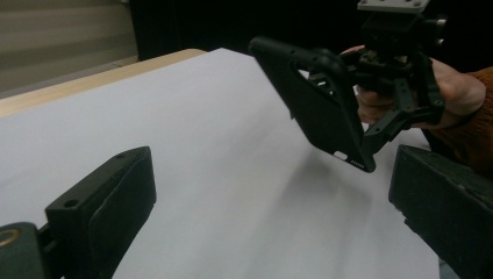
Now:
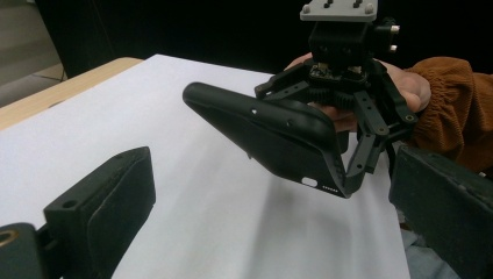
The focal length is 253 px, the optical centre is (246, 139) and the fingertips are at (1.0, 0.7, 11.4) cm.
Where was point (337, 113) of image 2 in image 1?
[378, 98]
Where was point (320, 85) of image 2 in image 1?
[366, 70]
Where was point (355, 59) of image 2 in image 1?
[401, 49]
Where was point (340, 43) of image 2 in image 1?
[388, 32]
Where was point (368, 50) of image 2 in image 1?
[417, 43]
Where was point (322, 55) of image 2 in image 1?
[372, 42]
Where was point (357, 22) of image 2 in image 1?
[406, 13]
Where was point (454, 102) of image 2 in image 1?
out of view
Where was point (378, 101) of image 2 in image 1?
[418, 92]
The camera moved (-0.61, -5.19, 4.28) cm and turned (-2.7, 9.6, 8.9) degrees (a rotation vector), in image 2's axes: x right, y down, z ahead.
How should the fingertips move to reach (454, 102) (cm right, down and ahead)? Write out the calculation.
In image 1: out of view, so can't triangulate
Estimated depth ≈ 26.7 cm
Right of the camera = (x − centre x) × depth / focal length = (454 − 246) × 26.7 / 253 = 22.0 cm
Down from the camera = (y − centre y) × depth / focal length = (102 − 139) × 26.7 / 253 = -3.9 cm
Offset = (right, down, depth) − fingertips = (22.0, -3.9, 26.7) − (1.0, 0.7, 11.4) = (21.0, -4.6, 15.3) cm
Between the fingers? no
